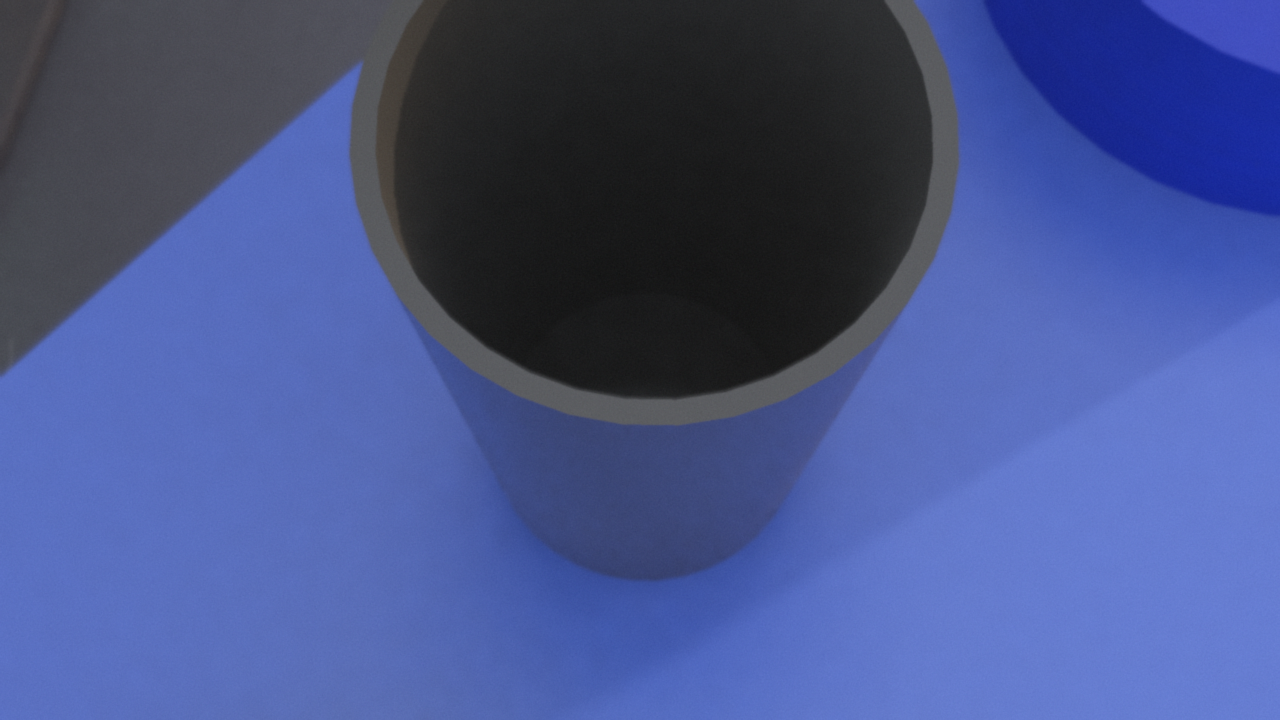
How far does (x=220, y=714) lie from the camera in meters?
0.376

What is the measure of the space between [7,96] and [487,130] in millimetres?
427

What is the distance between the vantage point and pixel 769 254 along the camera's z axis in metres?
0.364

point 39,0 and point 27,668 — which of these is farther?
point 39,0

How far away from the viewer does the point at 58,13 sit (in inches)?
28.91

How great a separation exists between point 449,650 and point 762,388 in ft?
0.395

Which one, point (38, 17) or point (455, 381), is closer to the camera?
point (455, 381)

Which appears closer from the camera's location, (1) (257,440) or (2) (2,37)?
(1) (257,440)

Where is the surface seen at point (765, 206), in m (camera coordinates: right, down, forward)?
(0.018, -0.022, 0.354)

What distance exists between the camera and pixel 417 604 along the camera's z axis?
38.1 centimetres

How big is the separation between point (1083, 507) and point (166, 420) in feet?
0.472

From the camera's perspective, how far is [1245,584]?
15.09 inches

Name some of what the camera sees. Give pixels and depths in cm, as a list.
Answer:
- cup (652,242): 37.8 cm

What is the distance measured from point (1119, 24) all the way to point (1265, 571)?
3.43 inches

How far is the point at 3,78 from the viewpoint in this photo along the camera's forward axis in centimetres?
72.1

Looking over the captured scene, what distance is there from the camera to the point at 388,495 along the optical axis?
0.387m

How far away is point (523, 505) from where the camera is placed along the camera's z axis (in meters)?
0.358

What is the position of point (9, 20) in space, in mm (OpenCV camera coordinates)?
(-184, -99, 727)
